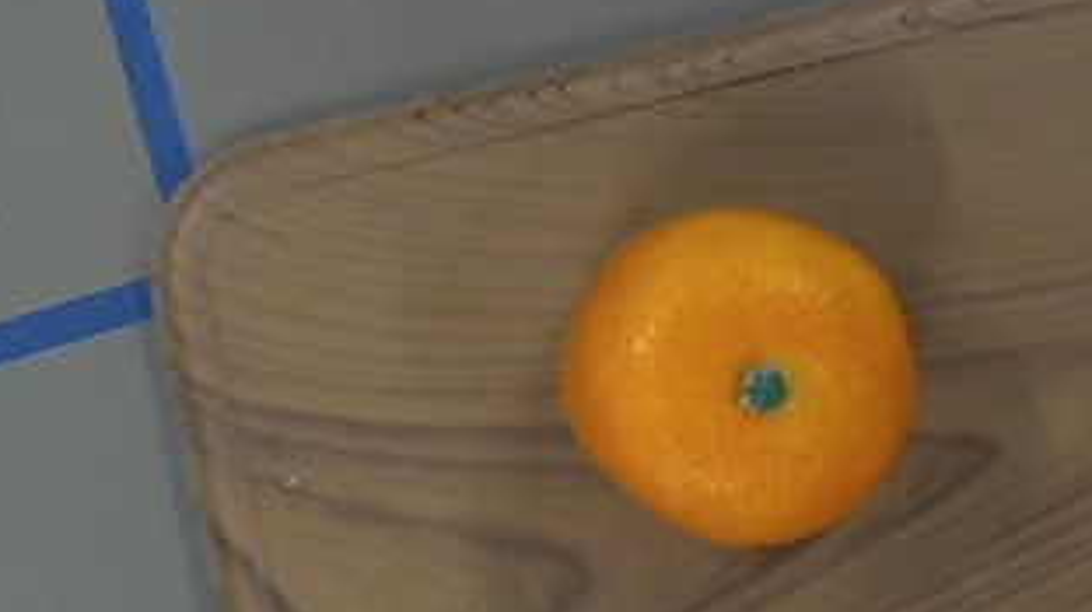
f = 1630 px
How wide is the orange, for grasping purposes (cm)? about 6.0 cm
Depth estimate for the orange, please. (Unit: cm) about 27.4 cm
